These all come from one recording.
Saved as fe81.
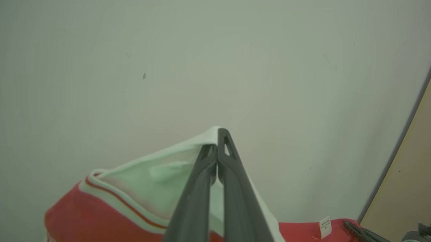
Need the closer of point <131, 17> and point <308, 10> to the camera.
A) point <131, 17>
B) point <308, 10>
A
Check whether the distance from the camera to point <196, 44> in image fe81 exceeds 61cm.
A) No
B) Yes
A
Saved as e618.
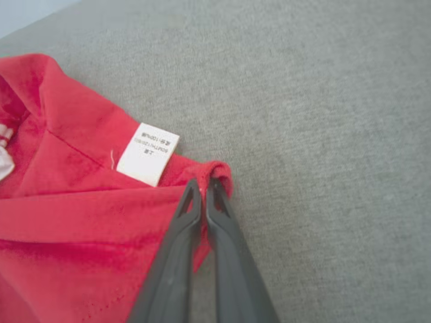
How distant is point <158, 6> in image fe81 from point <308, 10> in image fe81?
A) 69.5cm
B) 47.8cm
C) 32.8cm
C
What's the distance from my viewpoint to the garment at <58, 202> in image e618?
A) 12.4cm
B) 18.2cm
A
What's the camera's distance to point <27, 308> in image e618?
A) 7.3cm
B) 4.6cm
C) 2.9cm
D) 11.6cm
D
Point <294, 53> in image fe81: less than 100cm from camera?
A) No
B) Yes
B
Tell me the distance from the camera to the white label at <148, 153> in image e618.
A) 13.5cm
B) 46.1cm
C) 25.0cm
A
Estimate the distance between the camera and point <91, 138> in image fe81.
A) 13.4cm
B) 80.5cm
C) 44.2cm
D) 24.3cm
D
